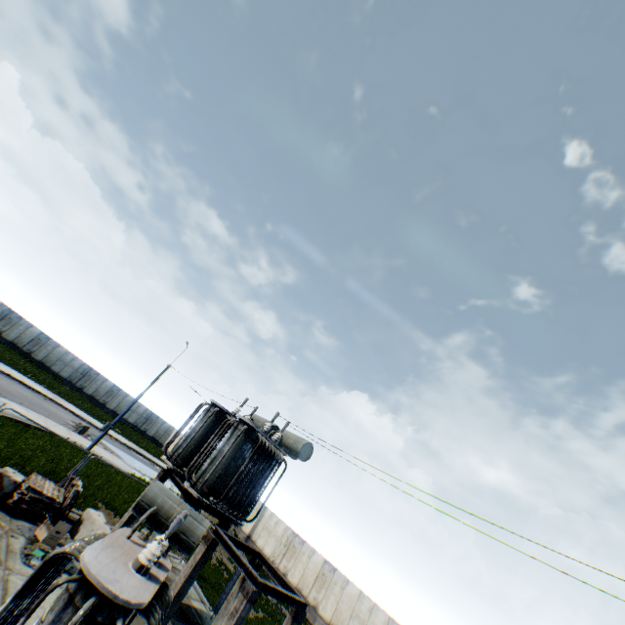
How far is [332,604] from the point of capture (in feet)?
74.1

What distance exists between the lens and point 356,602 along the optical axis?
22.0 metres

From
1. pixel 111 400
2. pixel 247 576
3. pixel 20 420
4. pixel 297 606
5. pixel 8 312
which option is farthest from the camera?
pixel 111 400

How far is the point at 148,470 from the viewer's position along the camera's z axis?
31.0 m

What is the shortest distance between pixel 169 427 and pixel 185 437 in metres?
42.6

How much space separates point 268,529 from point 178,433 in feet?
75.0

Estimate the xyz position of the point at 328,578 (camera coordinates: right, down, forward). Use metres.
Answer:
(1.23, 20.37, 23.92)

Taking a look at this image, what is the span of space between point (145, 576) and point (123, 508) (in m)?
14.0

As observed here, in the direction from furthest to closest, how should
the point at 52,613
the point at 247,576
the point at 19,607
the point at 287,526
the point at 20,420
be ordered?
the point at 287,526 > the point at 20,420 > the point at 247,576 > the point at 19,607 > the point at 52,613

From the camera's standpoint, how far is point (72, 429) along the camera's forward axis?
83.4 ft

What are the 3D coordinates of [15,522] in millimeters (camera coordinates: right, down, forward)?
(-9679, 6850, 10172)

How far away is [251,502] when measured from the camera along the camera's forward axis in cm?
1098

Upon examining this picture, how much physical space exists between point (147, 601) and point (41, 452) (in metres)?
15.3

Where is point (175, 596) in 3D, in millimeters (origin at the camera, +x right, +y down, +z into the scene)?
(-3629, 7504, 8266)

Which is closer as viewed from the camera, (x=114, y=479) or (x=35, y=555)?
(x=35, y=555)

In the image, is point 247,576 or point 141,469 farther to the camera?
point 141,469

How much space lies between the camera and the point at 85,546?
18.6 ft

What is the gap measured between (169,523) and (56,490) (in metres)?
7.87

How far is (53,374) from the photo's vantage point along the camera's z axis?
129 ft

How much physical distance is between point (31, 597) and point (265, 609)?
18317 mm

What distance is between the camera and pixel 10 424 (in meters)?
17.0

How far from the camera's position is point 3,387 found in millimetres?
22750

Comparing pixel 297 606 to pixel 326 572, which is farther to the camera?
pixel 326 572
